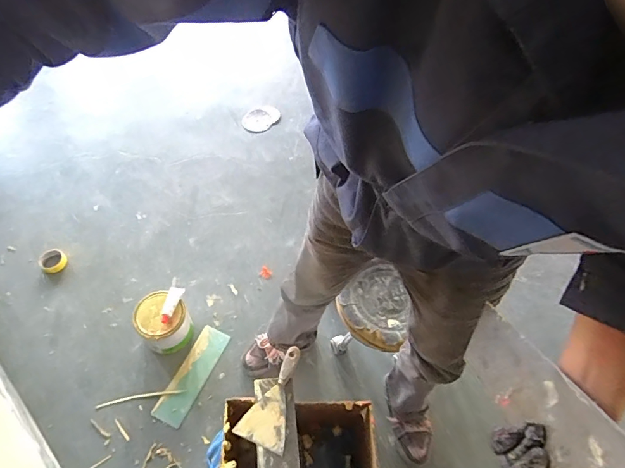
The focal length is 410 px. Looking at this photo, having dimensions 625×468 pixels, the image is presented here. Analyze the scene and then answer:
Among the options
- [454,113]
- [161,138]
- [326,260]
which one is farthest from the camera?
[161,138]

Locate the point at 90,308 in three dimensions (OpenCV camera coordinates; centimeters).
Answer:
(-77.3, 25.9, 137.1)

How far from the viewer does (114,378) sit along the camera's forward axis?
1.238 m

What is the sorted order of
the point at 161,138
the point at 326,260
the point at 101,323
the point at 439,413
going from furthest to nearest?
the point at 161,138 > the point at 101,323 > the point at 439,413 > the point at 326,260

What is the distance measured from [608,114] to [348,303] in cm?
110.0

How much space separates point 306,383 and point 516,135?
1.232 meters

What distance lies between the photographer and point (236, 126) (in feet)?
6.436

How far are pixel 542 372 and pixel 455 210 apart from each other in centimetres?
24.0

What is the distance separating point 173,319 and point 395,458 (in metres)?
0.767

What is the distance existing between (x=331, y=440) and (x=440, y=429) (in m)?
0.332

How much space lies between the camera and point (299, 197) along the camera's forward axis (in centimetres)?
172.2

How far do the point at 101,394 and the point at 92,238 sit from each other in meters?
0.618

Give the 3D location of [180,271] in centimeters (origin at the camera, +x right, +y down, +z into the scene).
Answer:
(-49.4, 14.1, 149.5)

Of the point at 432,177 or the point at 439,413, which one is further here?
the point at 439,413

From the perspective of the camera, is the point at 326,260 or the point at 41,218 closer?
the point at 326,260

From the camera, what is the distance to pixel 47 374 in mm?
1244

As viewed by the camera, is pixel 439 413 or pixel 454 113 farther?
pixel 439 413

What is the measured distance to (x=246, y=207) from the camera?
1688mm

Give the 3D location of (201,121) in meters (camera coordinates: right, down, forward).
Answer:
(-0.539, -0.546, 1.942)

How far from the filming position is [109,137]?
1.749 m

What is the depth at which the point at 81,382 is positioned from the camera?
48.20 inches

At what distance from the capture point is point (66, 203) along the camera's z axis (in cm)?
164.2

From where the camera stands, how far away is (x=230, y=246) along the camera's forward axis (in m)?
1.576
